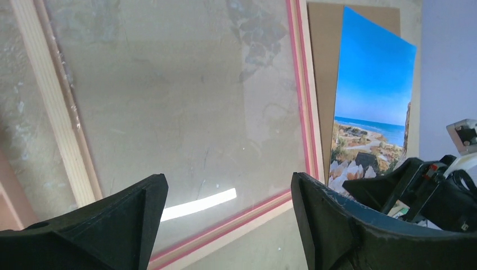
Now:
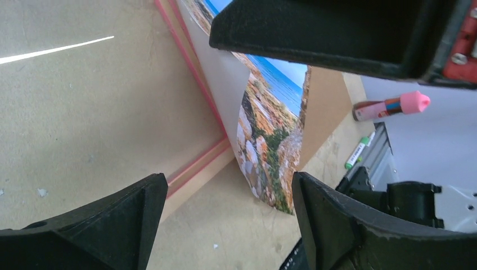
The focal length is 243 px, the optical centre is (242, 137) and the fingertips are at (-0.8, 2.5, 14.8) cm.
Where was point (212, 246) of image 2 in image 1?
[277, 248]
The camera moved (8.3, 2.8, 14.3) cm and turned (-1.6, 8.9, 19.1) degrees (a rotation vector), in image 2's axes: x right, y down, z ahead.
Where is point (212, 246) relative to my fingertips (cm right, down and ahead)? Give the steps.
Same point in image 1: (277, 248)
Lens distortion: small
With the camera's turn undone = (277, 248) rotated by (1.6, -8.9, -19.1) degrees = (272, 227)
Parallax in x = 272 - 212 = 60 px
Pixels from centre = 272 - 242 = 30 px
Depth = (focal length · move right - pixels from centre · move ahead) / parallax = (243 · 8.3 - 30 · 14.3) / 60 = (2016.9 - 429) / 60 = 1587.9 / 60 = 26.5 cm
Right of the camera = (x - centre x) · depth / focal length = (212 - 242) · 26.5 / 243 = -3.3 cm
Down from the camera = (y - centre y) · depth / focal length = (246 - 137) · 26.5 / 243 = 11.9 cm
Offset = (right, down, depth) - fingertips = (-3.3, 11.9, 26.5) - (-0.8, 2.5, 14.8) = (-2.5, 9.4, 11.7) cm
Between the fingers? no
